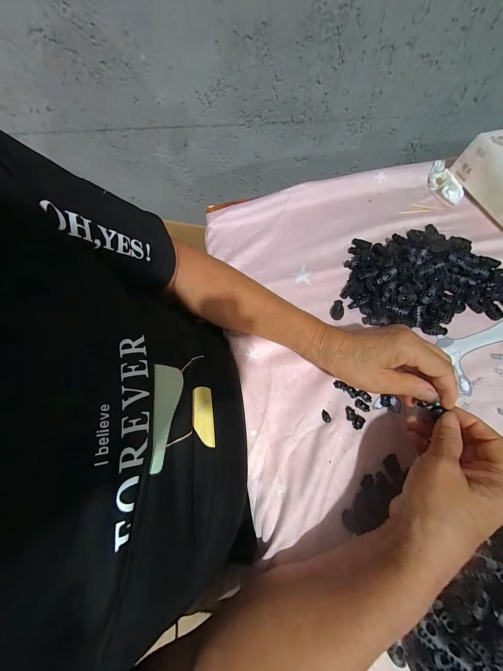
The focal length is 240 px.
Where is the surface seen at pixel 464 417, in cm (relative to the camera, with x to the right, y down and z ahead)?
(20.5, 7.9, 23.4)

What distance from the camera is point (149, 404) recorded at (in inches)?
6.84

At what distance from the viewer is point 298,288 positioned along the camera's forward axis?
1.198 ft

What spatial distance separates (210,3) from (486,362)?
2.520ft

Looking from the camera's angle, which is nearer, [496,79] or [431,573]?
[431,573]

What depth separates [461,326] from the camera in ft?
1.10

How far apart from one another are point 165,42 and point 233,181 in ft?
1.03

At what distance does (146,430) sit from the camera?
0.17 meters

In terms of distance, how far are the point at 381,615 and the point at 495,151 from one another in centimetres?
61.3

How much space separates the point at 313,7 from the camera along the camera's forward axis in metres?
0.46

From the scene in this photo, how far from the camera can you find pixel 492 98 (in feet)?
1.99

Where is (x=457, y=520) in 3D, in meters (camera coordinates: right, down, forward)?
(0.153, 0.137, 0.181)

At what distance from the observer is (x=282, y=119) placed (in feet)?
2.05

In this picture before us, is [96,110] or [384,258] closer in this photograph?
[384,258]

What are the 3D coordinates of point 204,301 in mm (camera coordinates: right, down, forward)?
(-58, -43, 304)

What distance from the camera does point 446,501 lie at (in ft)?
0.61

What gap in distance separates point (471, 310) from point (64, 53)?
882 mm

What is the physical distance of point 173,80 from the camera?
540 mm

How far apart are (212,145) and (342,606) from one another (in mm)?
886

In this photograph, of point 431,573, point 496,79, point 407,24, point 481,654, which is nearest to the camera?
point 431,573

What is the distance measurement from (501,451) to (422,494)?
80 mm

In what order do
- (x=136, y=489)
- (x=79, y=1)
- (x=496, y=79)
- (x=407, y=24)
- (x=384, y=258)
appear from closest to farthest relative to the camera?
(x=136, y=489), (x=384, y=258), (x=79, y=1), (x=407, y=24), (x=496, y=79)

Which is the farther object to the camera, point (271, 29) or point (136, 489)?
point (271, 29)
